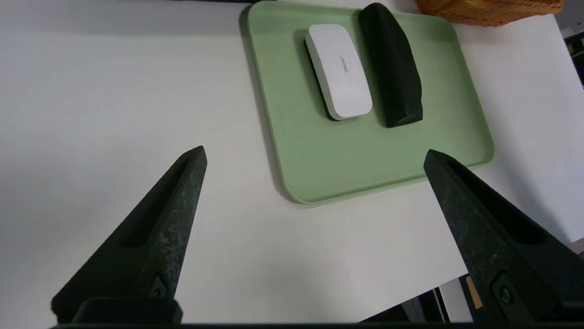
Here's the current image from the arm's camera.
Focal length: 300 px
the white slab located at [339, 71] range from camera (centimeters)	36.6
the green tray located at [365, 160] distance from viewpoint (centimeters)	38.9
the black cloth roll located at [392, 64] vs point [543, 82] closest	black cloth roll located at [392, 64]
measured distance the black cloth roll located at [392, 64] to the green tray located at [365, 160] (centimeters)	13.7
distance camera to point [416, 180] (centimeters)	40.5
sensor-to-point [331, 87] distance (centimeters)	35.9
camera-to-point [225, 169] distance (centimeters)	31.9
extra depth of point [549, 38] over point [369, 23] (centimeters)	24.6
